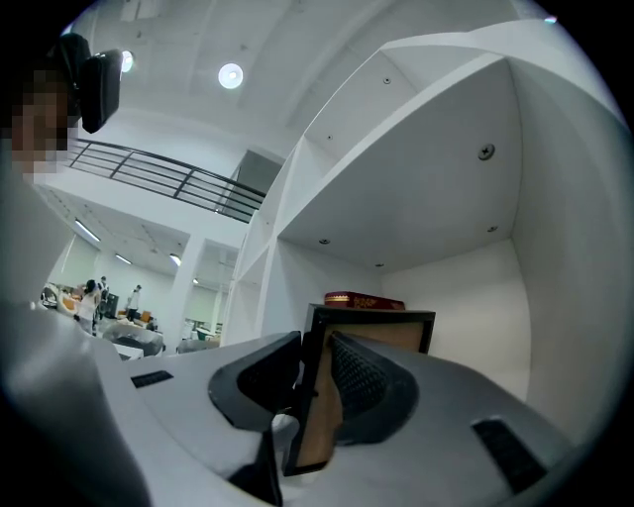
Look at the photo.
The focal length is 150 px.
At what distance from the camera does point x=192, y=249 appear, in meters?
~1.717 meters

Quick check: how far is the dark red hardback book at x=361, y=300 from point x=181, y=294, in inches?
~88.2 inches

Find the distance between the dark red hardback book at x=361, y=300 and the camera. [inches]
~7.4 inches

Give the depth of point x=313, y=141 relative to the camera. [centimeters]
~31.7 centimeters

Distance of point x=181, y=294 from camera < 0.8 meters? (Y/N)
N

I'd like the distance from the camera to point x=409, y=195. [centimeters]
~10.9 centimeters

